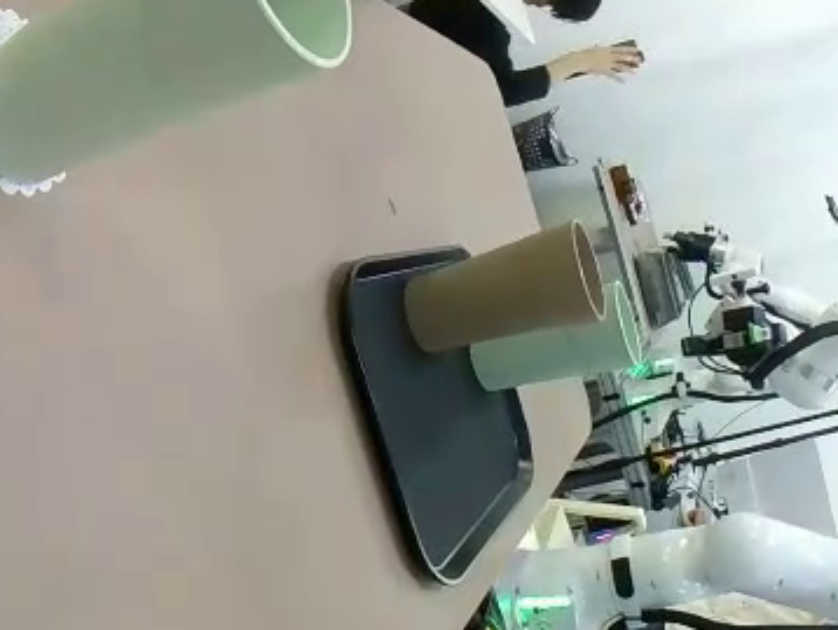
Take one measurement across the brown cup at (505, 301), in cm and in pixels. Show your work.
Actual span ≈ 6.9 cm
Endpoints: (491, 252), (514, 333)
Span in pixels = √((514 - 491)² + (333 - 252)²) = 84 px
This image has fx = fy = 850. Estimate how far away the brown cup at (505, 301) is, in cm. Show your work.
Depth = focal length × actual span / span in pixels = 850 × 6.9 / 84 = 69.8 cm
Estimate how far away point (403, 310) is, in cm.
70.4
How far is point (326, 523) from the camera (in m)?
0.524
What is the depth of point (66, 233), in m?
0.354
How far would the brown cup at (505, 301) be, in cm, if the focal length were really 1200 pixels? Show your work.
Depth = focal length × actual span / span in pixels = 1200 × 6.9 / 84 = 98.6 cm
